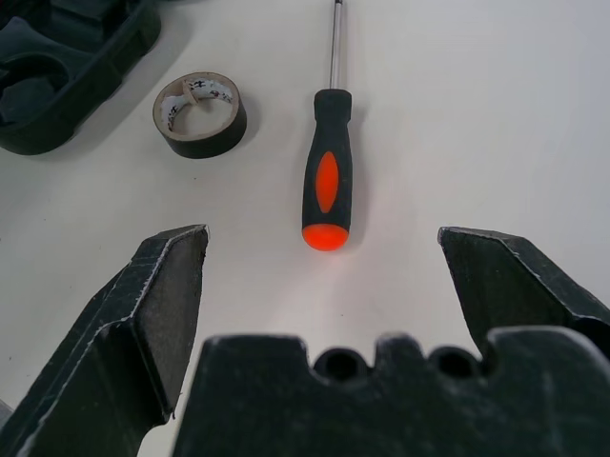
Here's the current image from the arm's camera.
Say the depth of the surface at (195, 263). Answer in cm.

9.4 cm

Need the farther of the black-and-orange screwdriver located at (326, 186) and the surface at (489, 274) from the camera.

the black-and-orange screwdriver located at (326, 186)

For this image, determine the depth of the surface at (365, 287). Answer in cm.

18.7 cm

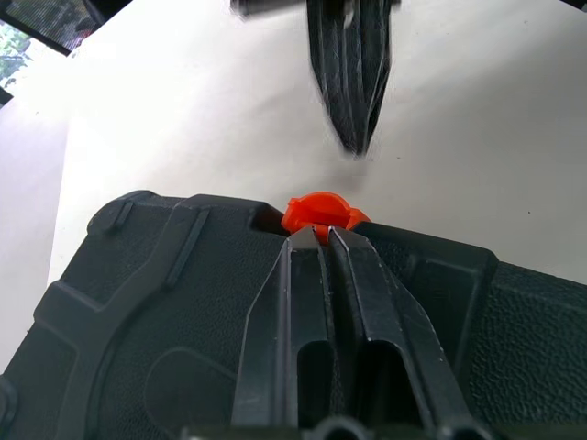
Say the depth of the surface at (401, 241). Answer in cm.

10.3 cm

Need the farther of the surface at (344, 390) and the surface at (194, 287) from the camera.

the surface at (194, 287)

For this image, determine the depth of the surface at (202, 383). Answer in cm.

10.6 cm

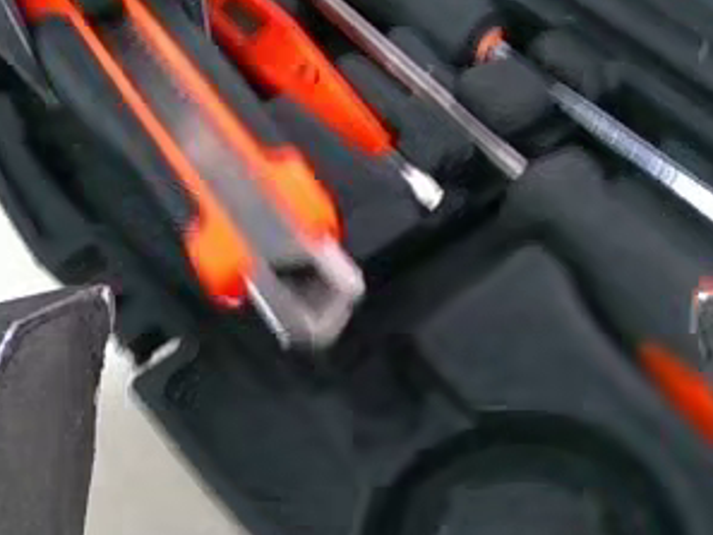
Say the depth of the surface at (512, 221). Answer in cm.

20.8 cm

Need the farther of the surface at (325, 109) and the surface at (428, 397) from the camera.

the surface at (325, 109)

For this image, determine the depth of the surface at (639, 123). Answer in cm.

22.7 cm

